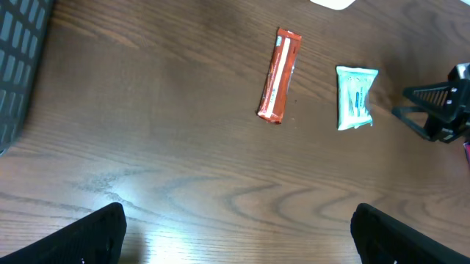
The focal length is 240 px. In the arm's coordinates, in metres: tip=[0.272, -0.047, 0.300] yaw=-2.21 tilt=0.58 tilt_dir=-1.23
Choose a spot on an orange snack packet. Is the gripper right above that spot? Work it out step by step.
Orange snack packet: at (269, 112)
Spot straight below the gripper: (170, 155)
Error right in the image ≈ 0.175 m
Error up in the image ≈ 0.075 m
Image right, in the arm's axes = (cos(yaw), sin(yaw)) = (cos(-2.21), sin(-2.21)) = (-0.597, -0.803)
Image up, in the arm's axes = (-sin(yaw), cos(yaw)) = (0.803, -0.597)
Move = error right · image right + error up · image up = 0.175 · (-0.597, -0.803) + 0.075 · (0.803, -0.597) = (-0.044, -0.185) m
Goal = tip + move = (0.272, -0.047) + (-0.044, -0.185) = (0.228, -0.232) m
Distance to move = √((-0.044)² + (-0.185)²) = 0.190 m
Lined up (within 0.02 m)? 0.190 ≥ 0.02, so no
